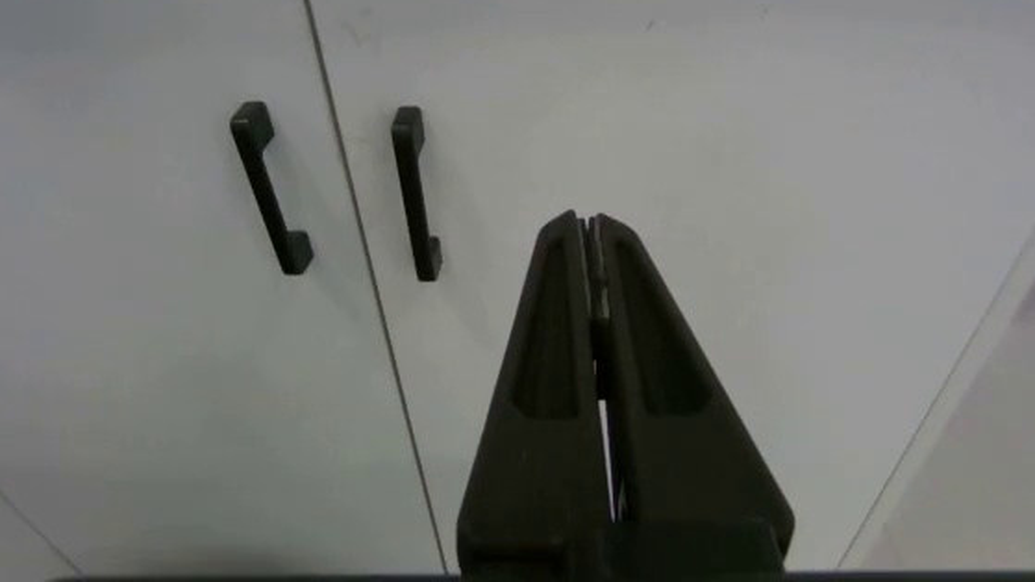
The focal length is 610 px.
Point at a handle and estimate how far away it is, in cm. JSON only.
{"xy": [254, 134], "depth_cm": 29.3}
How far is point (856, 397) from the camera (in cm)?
46.2
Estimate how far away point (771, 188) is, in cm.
34.1
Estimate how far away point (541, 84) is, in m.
0.30
